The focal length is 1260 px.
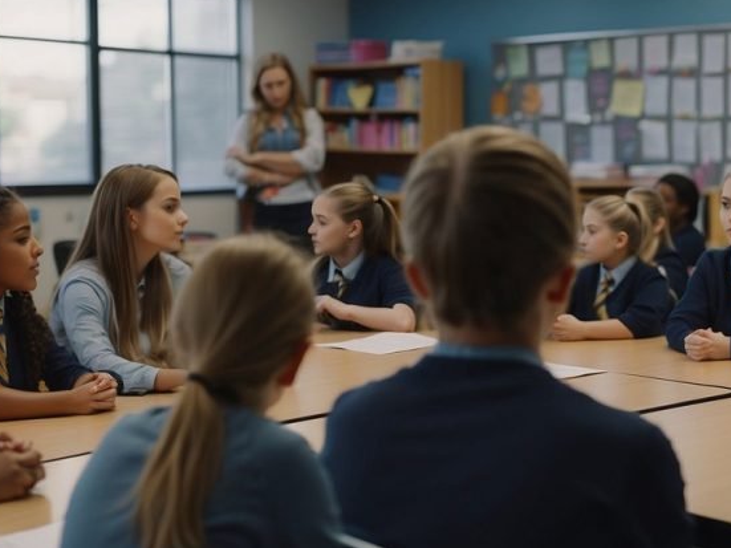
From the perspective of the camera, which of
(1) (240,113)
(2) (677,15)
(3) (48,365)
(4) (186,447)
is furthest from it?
(1) (240,113)

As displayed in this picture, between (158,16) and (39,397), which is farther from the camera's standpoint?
(158,16)

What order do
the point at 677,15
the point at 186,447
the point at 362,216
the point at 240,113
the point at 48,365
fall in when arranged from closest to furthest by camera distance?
the point at 186,447 → the point at 48,365 → the point at 362,216 → the point at 677,15 → the point at 240,113

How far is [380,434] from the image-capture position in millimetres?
1355

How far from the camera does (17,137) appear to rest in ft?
25.4

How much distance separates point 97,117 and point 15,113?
519 mm

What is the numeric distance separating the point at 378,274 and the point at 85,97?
4496 mm

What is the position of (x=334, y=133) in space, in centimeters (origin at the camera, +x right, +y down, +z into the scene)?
(-21, -98, 882)

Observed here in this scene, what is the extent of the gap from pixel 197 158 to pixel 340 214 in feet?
15.6

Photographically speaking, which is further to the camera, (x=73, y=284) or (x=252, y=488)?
(x=73, y=284)

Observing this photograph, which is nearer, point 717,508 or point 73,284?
point 717,508

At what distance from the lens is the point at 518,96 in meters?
8.22

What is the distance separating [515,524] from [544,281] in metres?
0.26

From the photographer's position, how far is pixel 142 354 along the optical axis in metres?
3.09

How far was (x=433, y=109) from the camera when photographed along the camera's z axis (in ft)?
27.3

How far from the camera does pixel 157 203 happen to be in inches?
124

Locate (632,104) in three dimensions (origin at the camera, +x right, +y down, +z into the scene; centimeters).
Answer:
(163, -104, 760)

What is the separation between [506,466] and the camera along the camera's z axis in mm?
1276

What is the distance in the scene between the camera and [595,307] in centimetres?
405

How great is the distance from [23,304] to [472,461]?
1.73 m

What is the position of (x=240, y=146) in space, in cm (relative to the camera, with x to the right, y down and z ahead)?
(-72, -74, 734)

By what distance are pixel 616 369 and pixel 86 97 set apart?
5.55 m

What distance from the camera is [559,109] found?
26.3 ft
